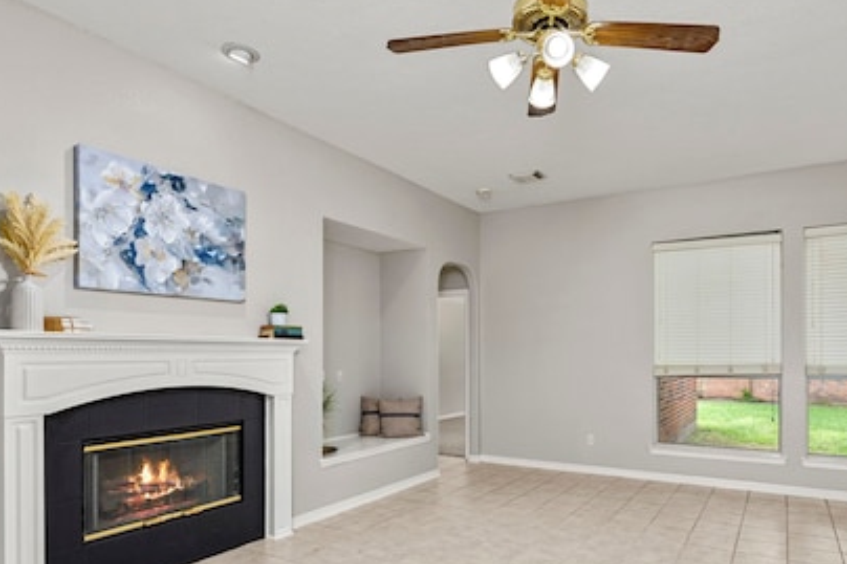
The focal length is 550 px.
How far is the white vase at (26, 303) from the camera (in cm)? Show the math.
Opposite edges: (27, 275), (27, 331)
Real size ~ 26.2 cm
Size in pixels = 331 - 275 = 56 px
Distance from the camera = focal length * real size / size in pixels = 550 * 26.2 / 56 = 257.3 cm
